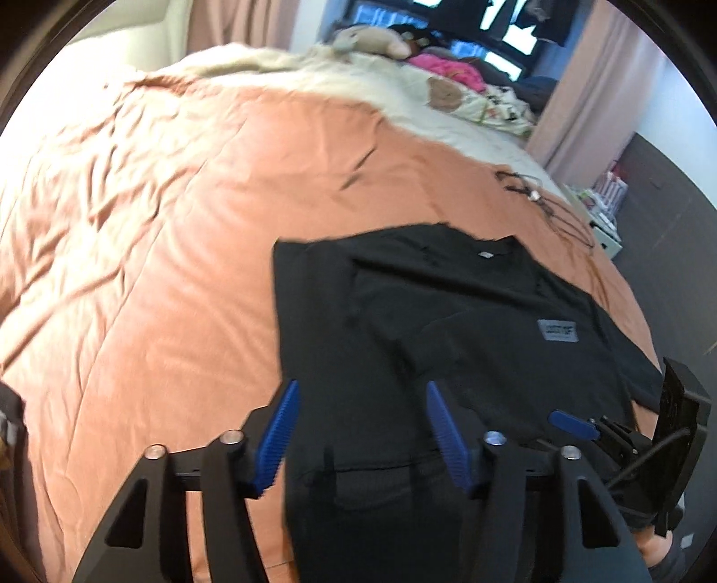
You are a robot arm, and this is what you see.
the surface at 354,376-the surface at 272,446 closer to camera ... The surface at 272,446
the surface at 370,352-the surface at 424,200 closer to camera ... The surface at 370,352
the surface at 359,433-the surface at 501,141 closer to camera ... The surface at 359,433
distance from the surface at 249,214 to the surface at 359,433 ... 28 centimetres
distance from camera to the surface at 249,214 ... 31 centimetres
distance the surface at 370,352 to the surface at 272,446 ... 18 centimetres
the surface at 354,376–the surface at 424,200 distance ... 32 centimetres
